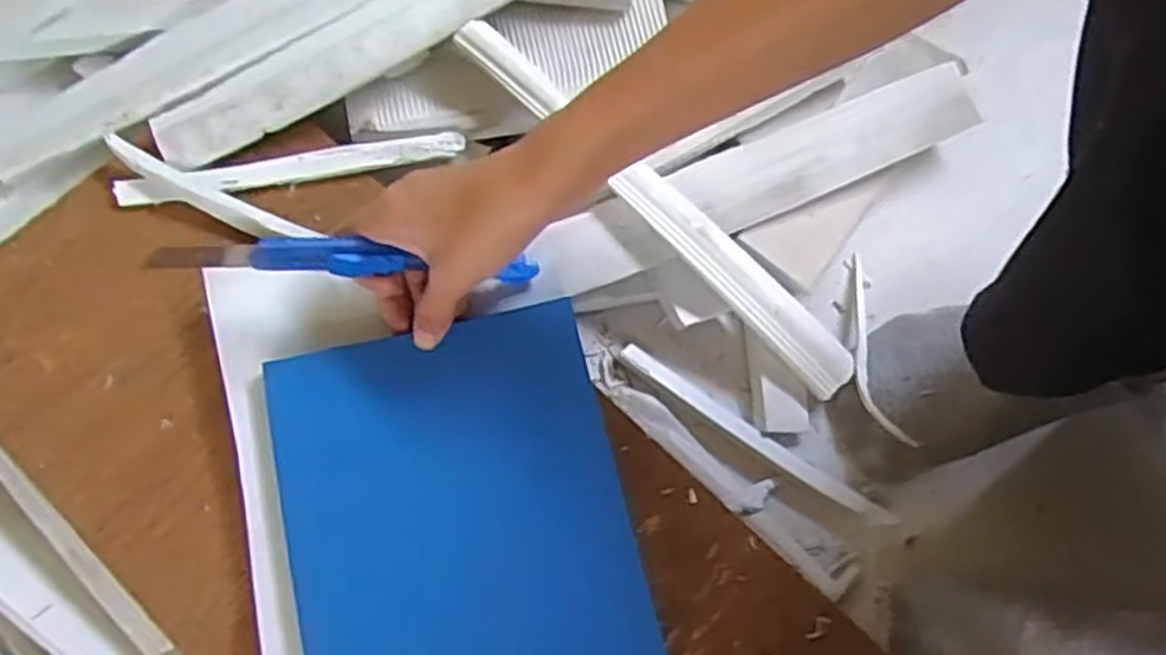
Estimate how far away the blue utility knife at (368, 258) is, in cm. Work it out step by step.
Edges: (158, 248), (540, 271)
Real size parallel to the image plane ≈ 17.7 cm
Apparent size = √((540 - 158)² + (271 - 248)²) = 383 px
Focal length ≈ 860 px
Depth = focal length · real size / apparent size = 860 · 17.7 / 383 = 39.7 cm
